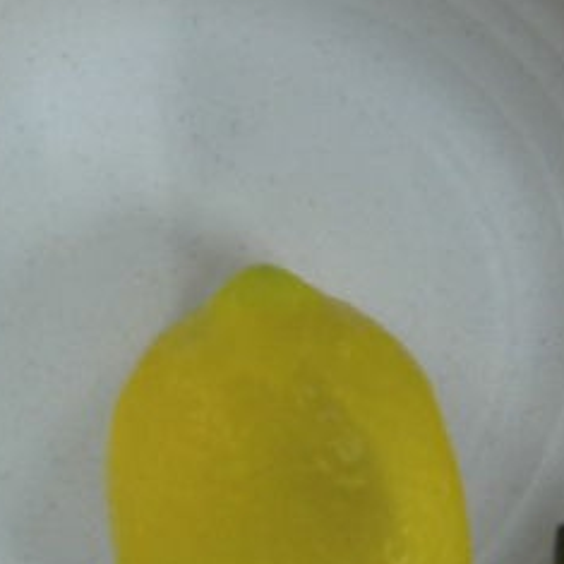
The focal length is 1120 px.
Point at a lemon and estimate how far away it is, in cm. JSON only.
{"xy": [289, 512], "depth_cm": 16.8}
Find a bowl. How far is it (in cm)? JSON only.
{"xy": [171, 56], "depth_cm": 20.9}
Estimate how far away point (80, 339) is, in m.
0.218
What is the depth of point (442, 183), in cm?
21.5
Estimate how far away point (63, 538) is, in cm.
22.5
